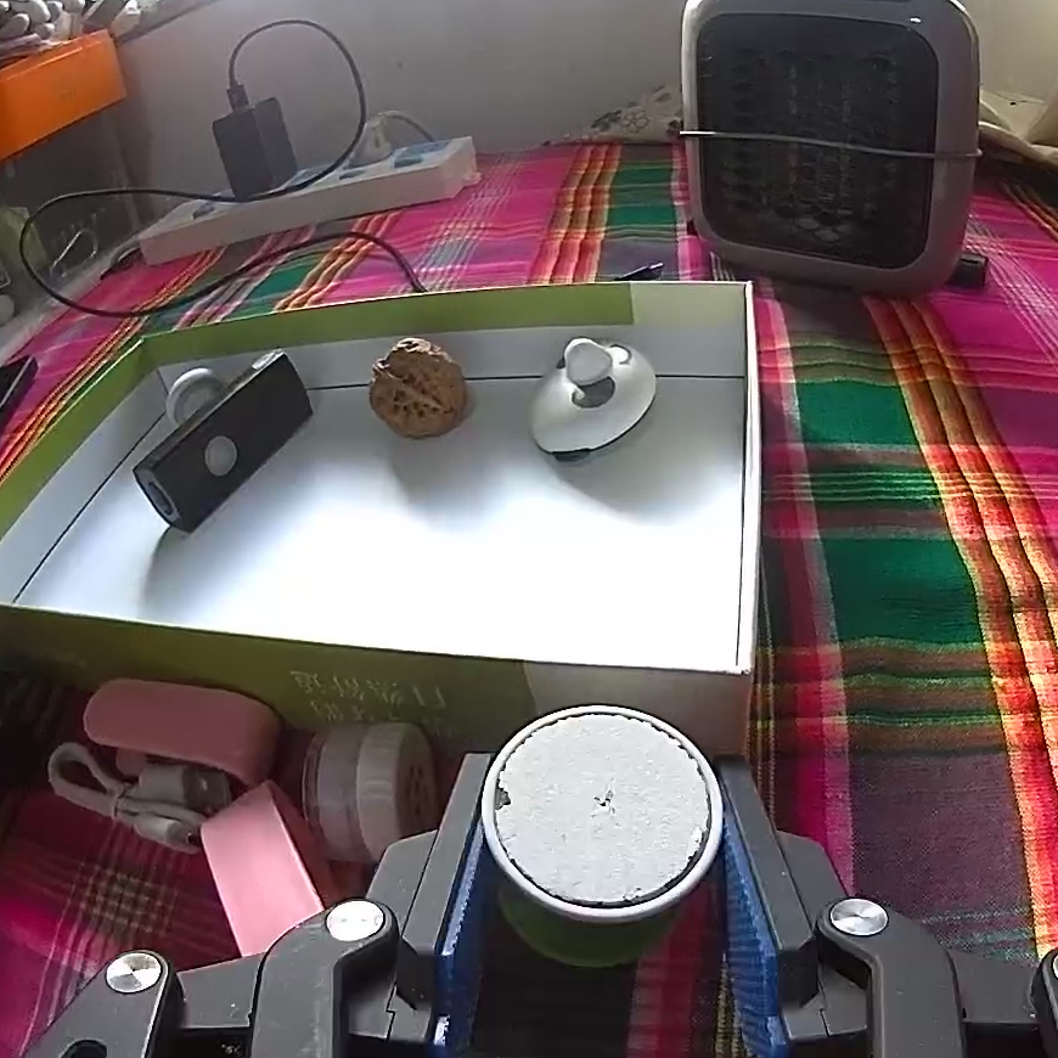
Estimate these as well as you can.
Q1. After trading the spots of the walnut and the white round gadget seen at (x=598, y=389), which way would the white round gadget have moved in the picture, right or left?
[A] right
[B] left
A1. B

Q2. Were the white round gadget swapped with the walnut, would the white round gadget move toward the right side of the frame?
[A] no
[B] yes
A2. A

